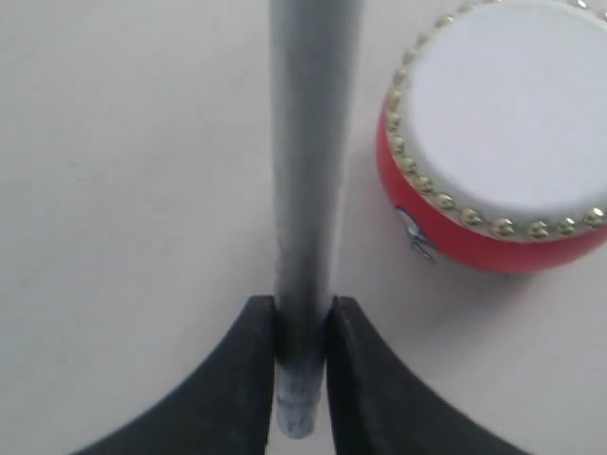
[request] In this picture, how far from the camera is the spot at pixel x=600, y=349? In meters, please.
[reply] 0.275 meters
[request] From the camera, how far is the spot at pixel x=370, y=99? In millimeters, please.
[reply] 351 millimeters
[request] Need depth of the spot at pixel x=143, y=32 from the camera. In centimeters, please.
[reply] 42.1 centimeters
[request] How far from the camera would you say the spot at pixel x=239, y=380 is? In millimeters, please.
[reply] 77 millimeters
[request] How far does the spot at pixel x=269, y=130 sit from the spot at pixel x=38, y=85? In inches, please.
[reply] 9.2 inches
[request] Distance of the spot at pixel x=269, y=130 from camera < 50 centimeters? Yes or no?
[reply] Yes
